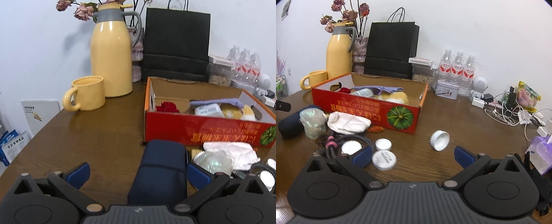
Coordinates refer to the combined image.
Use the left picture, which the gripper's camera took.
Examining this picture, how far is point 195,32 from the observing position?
0.489m

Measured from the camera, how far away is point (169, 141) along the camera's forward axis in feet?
0.817

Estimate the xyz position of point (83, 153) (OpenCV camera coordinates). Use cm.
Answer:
(-10.3, 7.6, 26.0)

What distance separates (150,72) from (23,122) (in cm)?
117.6

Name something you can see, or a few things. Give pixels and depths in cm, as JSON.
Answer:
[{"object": "red cardboard box", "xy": [209, 130], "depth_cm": 25.0}]

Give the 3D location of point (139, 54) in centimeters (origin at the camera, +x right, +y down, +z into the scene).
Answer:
(0.6, -23.4, 57.5)

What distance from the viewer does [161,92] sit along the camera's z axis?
46.4cm

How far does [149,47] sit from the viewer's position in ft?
1.829

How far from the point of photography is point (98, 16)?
40.1 cm

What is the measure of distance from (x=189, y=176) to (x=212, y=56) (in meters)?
0.512

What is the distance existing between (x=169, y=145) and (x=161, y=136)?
0.034m

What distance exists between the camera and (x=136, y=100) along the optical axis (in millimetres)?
466

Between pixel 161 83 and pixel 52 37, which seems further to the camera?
pixel 52 37

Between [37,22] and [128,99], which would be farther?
[37,22]

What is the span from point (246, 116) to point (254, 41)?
539mm

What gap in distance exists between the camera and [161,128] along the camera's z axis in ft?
0.846

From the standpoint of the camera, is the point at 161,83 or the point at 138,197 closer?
the point at 138,197

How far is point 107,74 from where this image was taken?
0.451m
